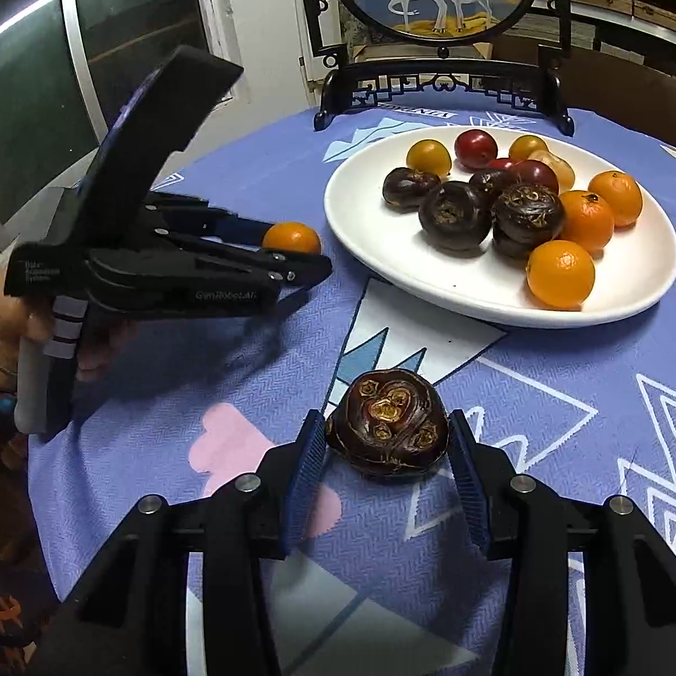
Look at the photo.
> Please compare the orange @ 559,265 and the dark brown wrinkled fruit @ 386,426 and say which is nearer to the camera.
The closer one is the dark brown wrinkled fruit.
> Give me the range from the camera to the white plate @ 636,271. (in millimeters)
It's roughly 174 millimeters from the lens.
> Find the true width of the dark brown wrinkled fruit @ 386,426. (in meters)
Probably around 0.040 meters.
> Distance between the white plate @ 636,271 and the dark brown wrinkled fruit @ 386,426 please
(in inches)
The distance is about 7.3 inches.
